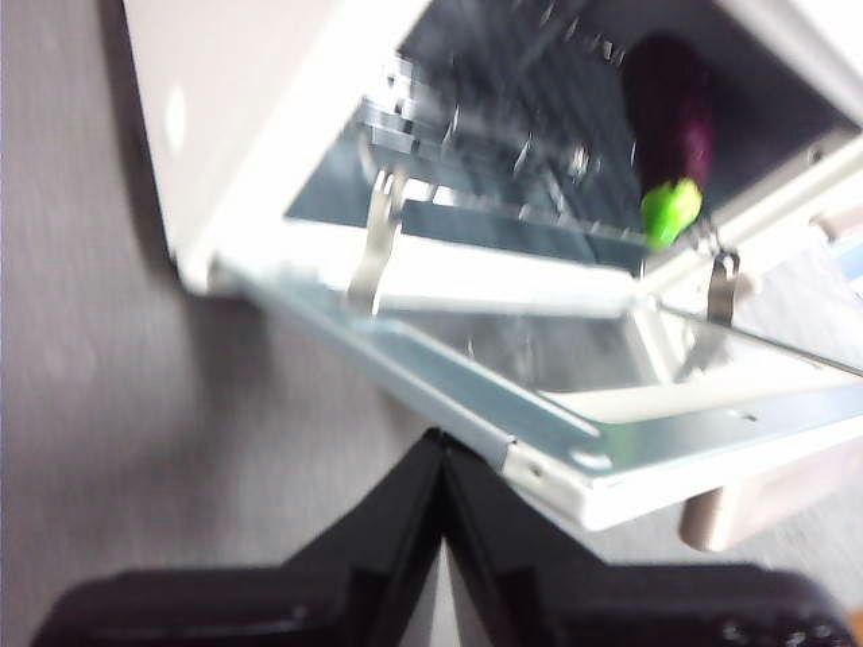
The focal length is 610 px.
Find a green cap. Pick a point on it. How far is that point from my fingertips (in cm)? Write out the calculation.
Where the fingertips would meet: pixel (447, 471), depth ≈ 12.3 cm
Green cap: pixel (669, 205), depth ≈ 28.6 cm
Ahead = object depth - fingertip depth = 28.6 - 12.3 = 16.3 cm
Right of the fingertips ≈ 10.5 cm
Down from the fingertips ≈ -8.5 cm
Distance = sqrt(ahead^2 + right^2 + down^2) = sqrt(16.3^2 + 10.5^2 + (-8.5)^2) = 21.2 cm
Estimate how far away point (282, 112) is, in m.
0.14
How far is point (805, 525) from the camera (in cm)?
46.1
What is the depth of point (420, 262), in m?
0.27
